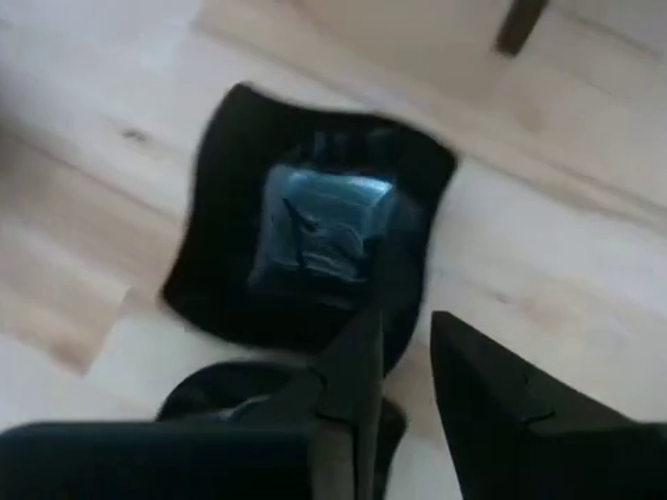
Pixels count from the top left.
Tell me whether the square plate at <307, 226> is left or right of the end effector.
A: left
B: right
A
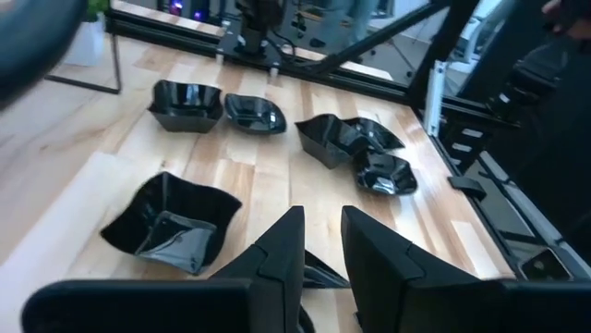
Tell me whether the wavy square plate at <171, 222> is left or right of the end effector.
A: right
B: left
B
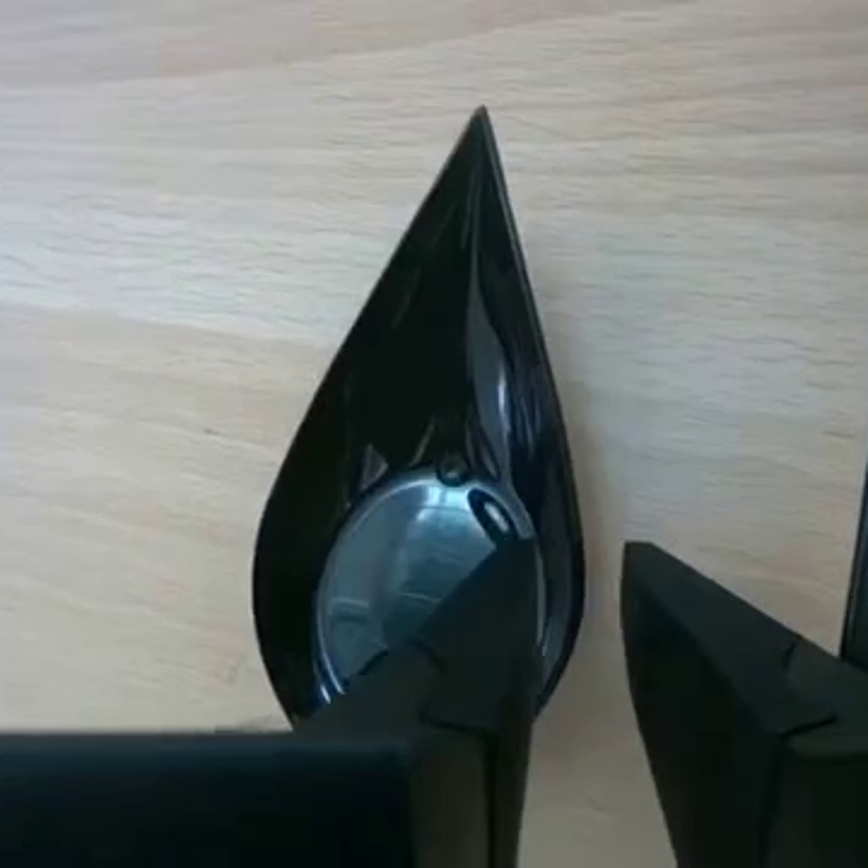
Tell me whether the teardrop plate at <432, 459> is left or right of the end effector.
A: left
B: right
A
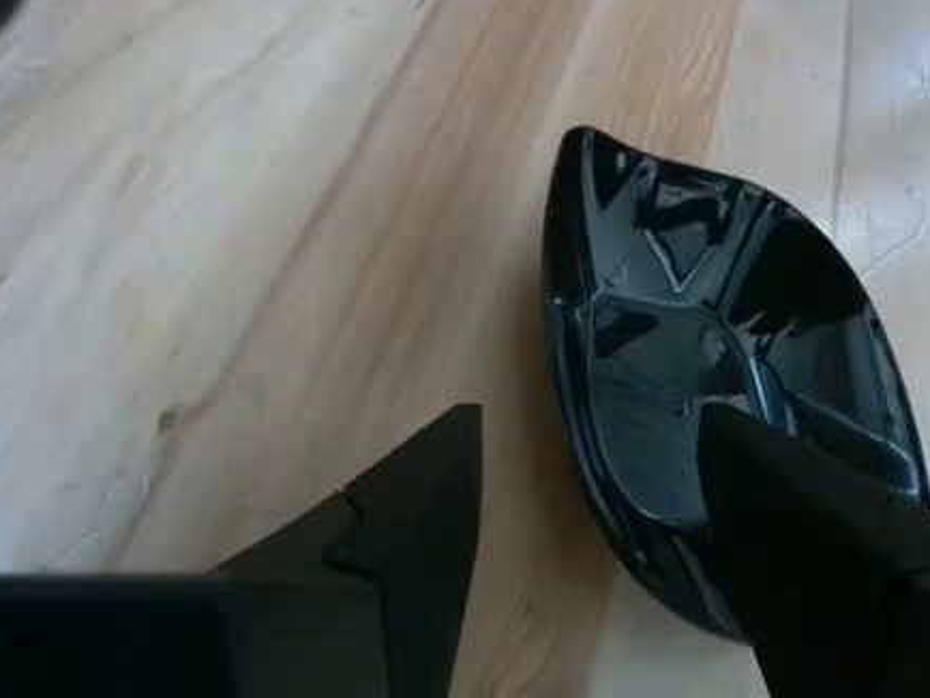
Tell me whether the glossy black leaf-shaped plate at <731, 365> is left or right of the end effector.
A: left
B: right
B
